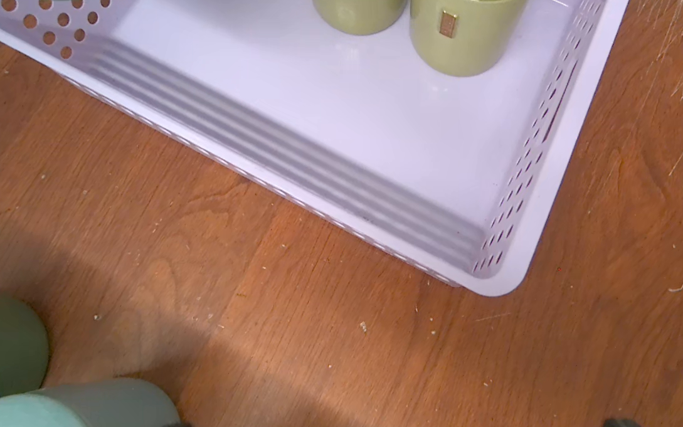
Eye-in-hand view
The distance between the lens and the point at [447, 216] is 285 mm.
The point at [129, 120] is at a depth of 325 mm.
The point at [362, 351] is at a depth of 273 mm.
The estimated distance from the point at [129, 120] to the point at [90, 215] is 67 mm.
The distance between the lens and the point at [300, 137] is 309 mm.
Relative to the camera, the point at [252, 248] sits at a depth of 295 mm.
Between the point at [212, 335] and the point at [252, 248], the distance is 56 mm.
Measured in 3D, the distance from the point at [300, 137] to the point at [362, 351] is 145 mm.
